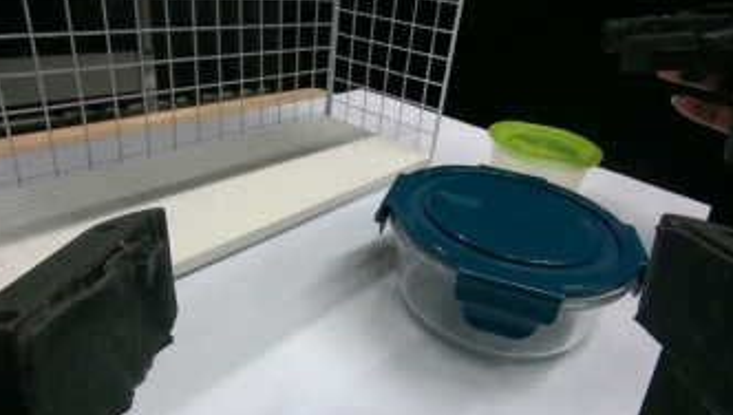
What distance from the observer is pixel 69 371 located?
0.203ft

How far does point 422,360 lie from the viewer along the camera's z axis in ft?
0.879

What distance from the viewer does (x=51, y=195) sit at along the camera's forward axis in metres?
0.345

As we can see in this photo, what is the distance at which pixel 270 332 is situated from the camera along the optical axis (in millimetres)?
272

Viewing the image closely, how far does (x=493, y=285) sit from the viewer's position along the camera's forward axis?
0.748ft

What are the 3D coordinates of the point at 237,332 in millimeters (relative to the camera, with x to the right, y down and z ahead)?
(-73, 70, 269)

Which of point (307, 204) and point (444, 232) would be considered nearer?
point (444, 232)

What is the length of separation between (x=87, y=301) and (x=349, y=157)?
0.418 m

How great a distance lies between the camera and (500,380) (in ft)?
0.859

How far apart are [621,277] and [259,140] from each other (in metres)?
0.358

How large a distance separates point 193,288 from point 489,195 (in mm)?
195

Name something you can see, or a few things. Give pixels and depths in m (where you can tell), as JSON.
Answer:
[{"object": "white wire rack", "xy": [171, 80]}, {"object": "dark blue clip lid", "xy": [511, 254], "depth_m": 0.243}, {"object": "yellow-green lid", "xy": [544, 151], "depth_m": 0.434}]

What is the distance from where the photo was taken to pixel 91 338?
66 mm

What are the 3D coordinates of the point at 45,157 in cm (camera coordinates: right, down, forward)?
(-28.7, -4.4, 42.3)

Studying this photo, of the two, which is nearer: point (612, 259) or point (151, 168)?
point (612, 259)

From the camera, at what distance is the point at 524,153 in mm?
418

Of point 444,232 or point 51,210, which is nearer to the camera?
point 444,232

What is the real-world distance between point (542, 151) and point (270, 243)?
0.836 ft
